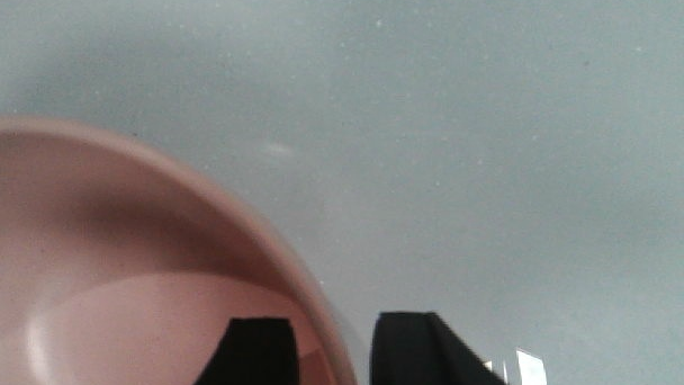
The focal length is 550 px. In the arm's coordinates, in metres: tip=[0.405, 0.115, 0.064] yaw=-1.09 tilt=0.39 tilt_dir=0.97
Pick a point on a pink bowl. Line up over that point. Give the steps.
Pink bowl: pixel (113, 263)
Where the gripper would land: (335, 358)
Offset right in the picture ≈ -0.063 m
Offset up in the picture ≈ 0.017 m
Picture right, in the arm's axes = (cos(yaw), sin(yaw)) = (cos(-1.09), sin(-1.09)) = (0.462, -0.887)
Picture up, in the arm's axes = (-sin(yaw), cos(yaw)) = (0.887, 0.462)
Move = offset right × picture right + offset up × picture up = -0.063 × (0.462, -0.887) + 0.017 × (0.887, 0.462) = (-0.014, 0.064) m
New position = tip + move = (0.405, 0.115) + (-0.014, 0.064) = (0.391, 0.179) m
Distance to move = √((-0.014)² + 0.064²) = 0.066 m
Lined up before the move (within 0.02 m)? 0.066 ≥ 0.02, so no
